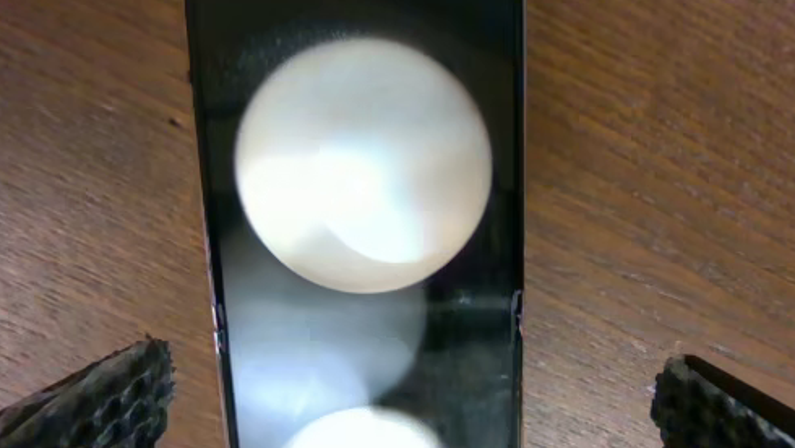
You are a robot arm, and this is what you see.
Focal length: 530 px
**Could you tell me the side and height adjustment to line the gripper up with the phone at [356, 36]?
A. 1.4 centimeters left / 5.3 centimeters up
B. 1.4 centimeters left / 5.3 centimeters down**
A

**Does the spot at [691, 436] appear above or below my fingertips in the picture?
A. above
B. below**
B

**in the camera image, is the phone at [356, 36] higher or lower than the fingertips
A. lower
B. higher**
B

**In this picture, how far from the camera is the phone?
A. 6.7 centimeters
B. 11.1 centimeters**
B

